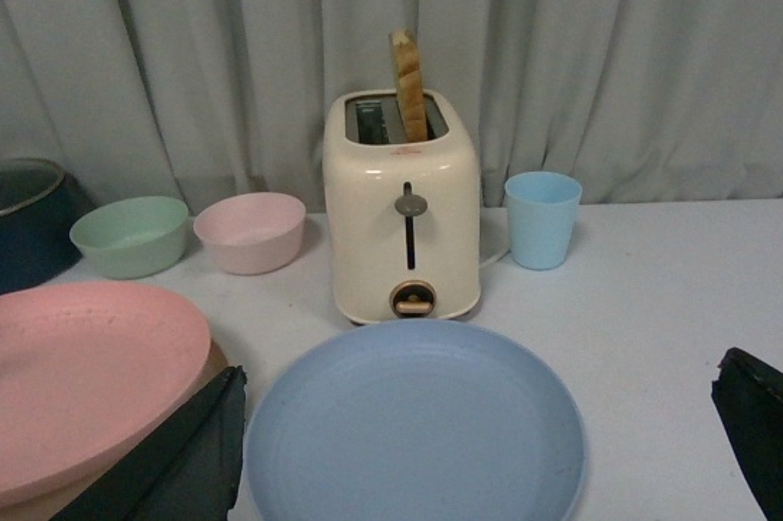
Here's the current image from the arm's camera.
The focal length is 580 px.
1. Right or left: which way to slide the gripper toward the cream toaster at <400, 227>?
left
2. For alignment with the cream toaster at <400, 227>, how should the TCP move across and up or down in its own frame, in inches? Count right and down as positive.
[-0.7, 5.8]
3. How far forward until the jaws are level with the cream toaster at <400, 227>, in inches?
12.6
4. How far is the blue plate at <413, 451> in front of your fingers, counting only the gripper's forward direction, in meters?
0.195
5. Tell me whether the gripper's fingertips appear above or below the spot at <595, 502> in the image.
above
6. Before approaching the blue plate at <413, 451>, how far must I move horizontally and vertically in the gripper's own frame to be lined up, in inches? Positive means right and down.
[-0.3, 10.0]
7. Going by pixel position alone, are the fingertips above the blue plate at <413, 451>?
yes
